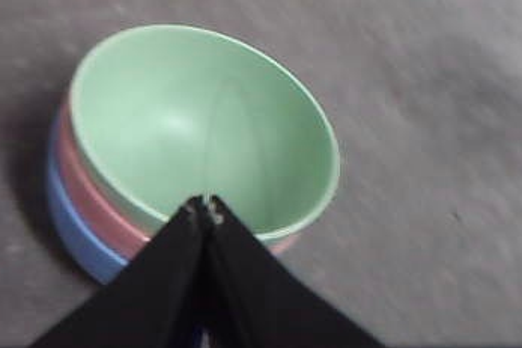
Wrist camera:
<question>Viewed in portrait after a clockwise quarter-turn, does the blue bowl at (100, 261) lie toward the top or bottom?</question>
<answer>top</answer>
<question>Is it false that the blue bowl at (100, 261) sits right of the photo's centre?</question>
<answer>yes</answer>
